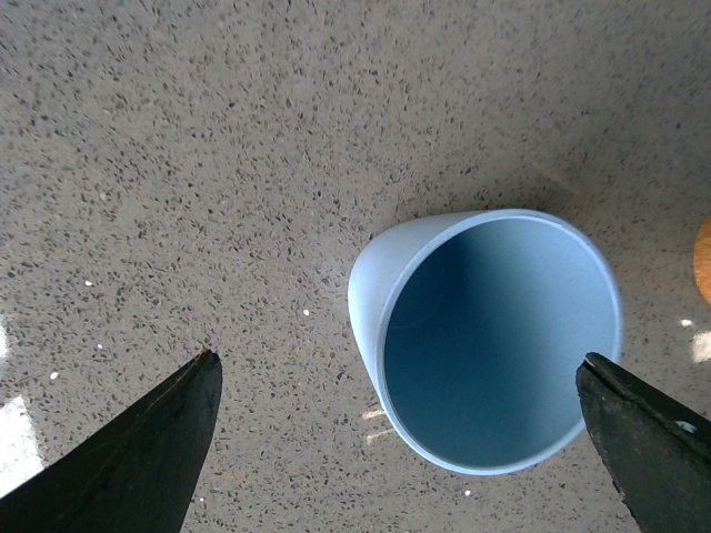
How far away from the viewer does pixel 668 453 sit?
2.92 inches

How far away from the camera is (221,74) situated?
0.20 meters

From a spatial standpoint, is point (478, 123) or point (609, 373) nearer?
point (609, 373)

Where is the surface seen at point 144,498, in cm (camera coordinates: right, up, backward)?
(-3.4, -3.7, -7.2)

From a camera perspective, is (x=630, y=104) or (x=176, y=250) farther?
(x=630, y=104)

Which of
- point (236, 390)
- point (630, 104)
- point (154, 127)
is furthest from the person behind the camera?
point (630, 104)

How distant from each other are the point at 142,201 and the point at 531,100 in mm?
198

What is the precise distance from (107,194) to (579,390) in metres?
0.20

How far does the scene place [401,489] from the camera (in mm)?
244

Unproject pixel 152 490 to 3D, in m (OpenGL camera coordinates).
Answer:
(-0.034, -0.037, -0.074)

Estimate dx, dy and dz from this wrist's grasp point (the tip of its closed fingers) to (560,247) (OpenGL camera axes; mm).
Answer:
(53, 29, -30)

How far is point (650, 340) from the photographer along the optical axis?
0.855ft

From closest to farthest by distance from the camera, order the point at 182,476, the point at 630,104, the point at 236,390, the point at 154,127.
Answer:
the point at 182,476, the point at 154,127, the point at 236,390, the point at 630,104

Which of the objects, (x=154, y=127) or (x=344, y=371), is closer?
(x=154, y=127)

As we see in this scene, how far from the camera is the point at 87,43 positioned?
0.616 ft

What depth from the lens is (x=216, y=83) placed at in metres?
0.20

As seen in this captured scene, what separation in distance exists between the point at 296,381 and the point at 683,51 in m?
0.28

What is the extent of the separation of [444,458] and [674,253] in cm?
21.6

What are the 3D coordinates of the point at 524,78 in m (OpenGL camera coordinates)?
(0.087, 0.100, -0.226)

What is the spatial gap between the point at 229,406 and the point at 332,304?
72 millimetres

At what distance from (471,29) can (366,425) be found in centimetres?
20.9

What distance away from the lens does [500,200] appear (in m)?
0.23

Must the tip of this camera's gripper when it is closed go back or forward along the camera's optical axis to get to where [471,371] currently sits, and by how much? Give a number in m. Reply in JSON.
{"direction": "forward", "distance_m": 0.076}

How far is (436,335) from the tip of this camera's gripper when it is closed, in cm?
12.0

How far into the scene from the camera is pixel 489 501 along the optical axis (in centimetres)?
25.6

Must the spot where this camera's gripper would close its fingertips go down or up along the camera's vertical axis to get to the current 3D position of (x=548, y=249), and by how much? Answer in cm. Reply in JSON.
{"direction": "up", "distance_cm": 2.9}

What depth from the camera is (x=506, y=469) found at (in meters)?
0.13
